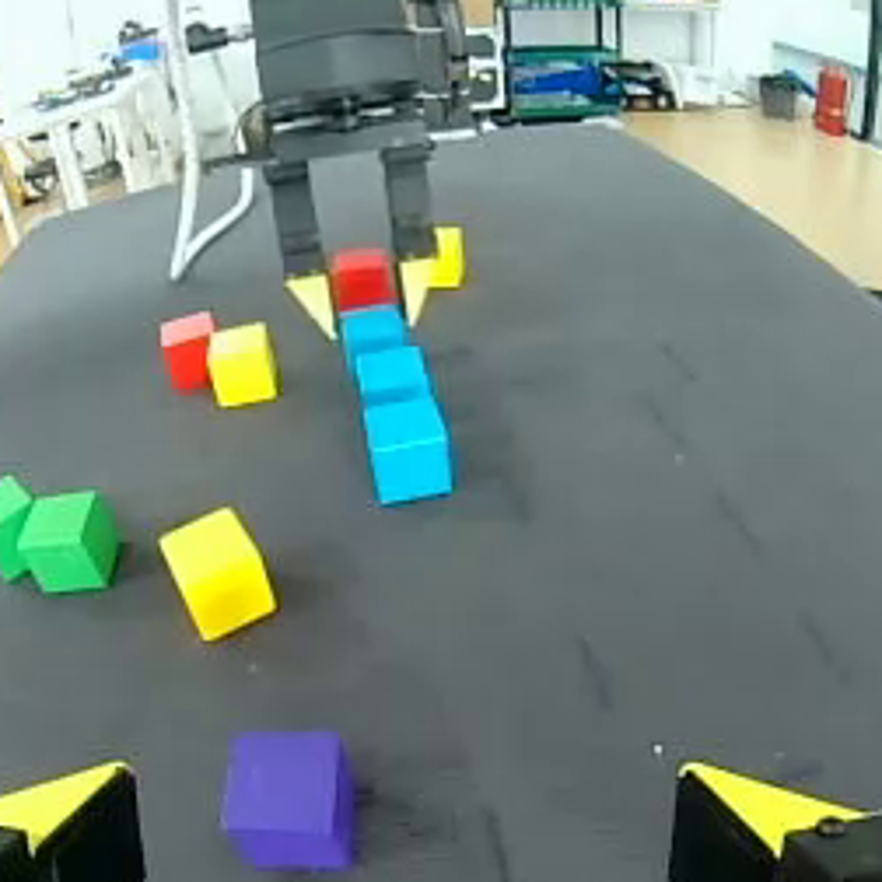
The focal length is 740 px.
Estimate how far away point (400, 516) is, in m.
0.30
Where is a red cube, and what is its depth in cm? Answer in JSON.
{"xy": [187, 334], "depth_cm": 38.1}
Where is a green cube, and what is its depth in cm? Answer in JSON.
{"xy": [71, 540], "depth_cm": 26.4}
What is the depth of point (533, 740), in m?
0.22
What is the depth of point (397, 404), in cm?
30.7
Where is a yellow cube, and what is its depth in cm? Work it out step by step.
Pixel: (211, 558)
Edges: (194, 521), (245, 624)
Span in pixels = √((245 - 194)² + (624 - 521)²) = 115 px
Real span ≈ 4.2 cm
Depth = focal length × real span / span in pixels = 740 × 4.2 / 115 = 27.0 cm
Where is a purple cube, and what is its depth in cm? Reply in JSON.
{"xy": [288, 796], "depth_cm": 18.0}
